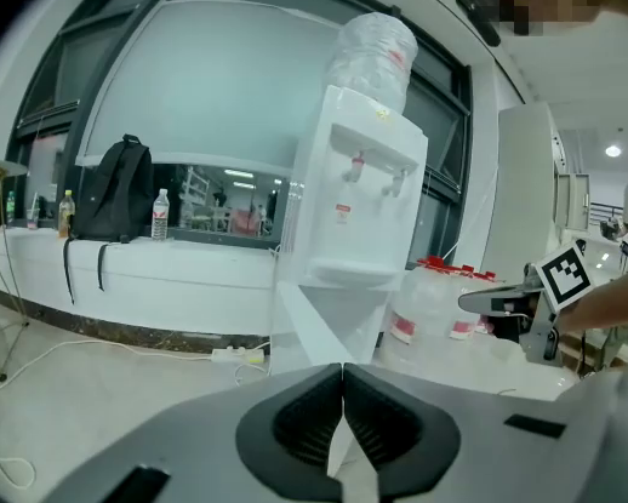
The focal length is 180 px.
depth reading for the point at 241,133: 86 centimeters.
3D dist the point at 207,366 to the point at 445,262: 166 centimeters.
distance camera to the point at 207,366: 54 centimeters.
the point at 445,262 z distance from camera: 127 centimeters.
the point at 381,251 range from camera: 44 centimeters.
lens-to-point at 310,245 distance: 37 centimeters.
